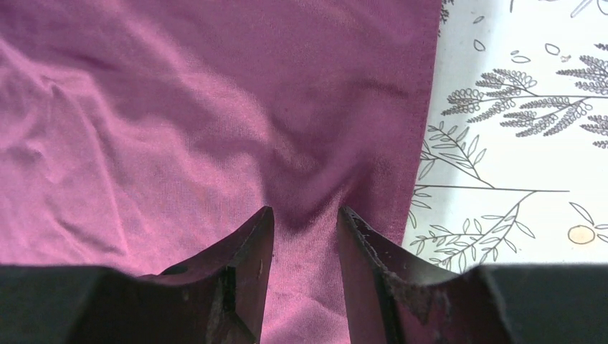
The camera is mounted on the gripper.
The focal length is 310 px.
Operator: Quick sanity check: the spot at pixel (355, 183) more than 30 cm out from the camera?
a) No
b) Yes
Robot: a
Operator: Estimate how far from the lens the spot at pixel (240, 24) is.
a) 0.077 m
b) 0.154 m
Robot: b
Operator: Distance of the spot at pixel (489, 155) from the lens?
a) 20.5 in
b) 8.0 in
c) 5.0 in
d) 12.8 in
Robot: c
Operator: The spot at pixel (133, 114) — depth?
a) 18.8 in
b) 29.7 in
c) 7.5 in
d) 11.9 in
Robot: c
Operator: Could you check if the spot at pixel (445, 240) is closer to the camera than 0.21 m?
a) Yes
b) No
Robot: a
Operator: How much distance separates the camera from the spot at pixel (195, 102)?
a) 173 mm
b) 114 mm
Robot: a
